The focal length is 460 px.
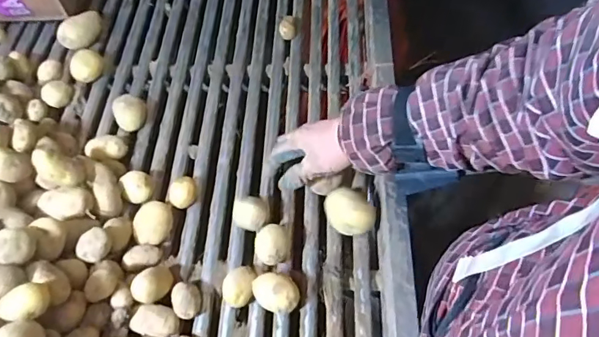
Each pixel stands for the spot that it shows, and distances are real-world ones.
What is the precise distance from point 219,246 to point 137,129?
0.721ft

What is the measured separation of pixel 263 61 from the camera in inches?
29.29

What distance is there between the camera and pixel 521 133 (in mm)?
386

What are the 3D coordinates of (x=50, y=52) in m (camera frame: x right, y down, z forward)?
(-0.403, -0.187, 0.752)

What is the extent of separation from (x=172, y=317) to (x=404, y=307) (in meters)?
0.253

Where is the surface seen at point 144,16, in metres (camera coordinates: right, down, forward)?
(-0.269, -0.264, 0.807)

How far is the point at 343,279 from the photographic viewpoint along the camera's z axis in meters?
0.552

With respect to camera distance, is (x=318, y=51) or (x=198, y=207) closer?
(x=198, y=207)

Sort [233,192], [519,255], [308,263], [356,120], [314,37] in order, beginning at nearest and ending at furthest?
[519,255] < [356,120] < [308,263] < [233,192] < [314,37]

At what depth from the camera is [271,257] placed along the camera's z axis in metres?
0.535

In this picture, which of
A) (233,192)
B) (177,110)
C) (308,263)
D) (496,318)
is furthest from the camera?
(177,110)

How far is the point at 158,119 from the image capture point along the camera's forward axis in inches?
27.28

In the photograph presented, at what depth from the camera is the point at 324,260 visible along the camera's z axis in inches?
22.76

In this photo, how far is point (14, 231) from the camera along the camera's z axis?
47.9cm

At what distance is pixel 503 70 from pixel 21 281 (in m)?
0.483

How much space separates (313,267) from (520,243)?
258 mm

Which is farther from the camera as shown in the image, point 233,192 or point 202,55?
point 202,55

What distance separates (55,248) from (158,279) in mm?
114

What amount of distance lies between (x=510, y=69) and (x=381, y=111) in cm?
13.0

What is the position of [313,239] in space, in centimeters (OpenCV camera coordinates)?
(1.8, 8.9, 58.5)

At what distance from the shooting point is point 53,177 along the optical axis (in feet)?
1.806

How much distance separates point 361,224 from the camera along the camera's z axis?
542mm

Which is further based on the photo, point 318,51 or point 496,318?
point 318,51
